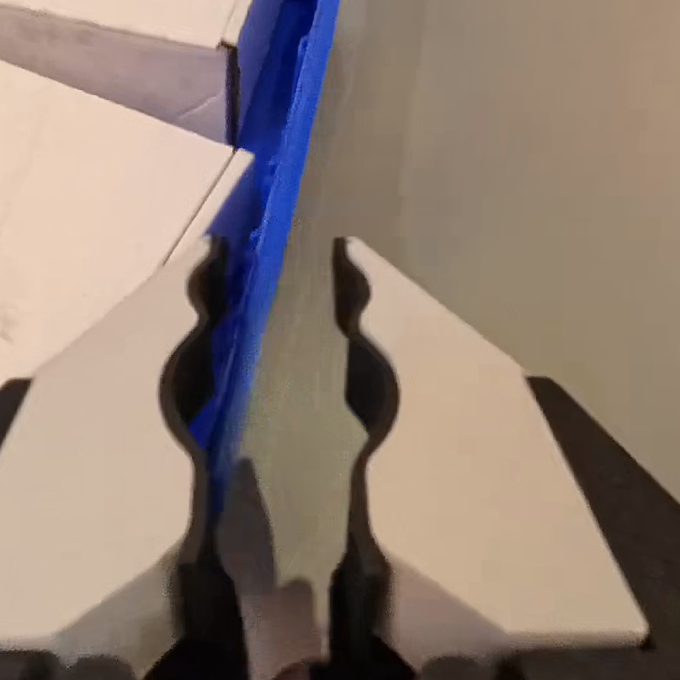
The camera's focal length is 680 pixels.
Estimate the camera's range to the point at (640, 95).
31.1 cm

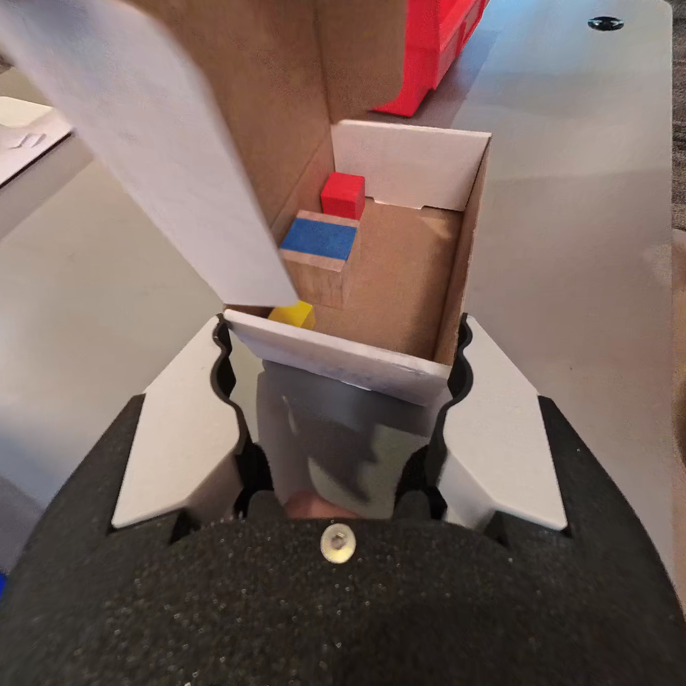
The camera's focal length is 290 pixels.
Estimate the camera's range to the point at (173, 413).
7.9 cm

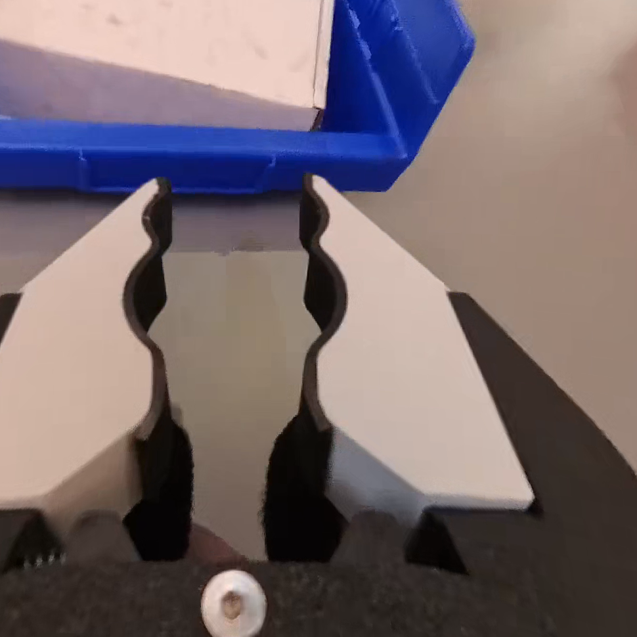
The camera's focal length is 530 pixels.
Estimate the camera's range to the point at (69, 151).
18.0 cm

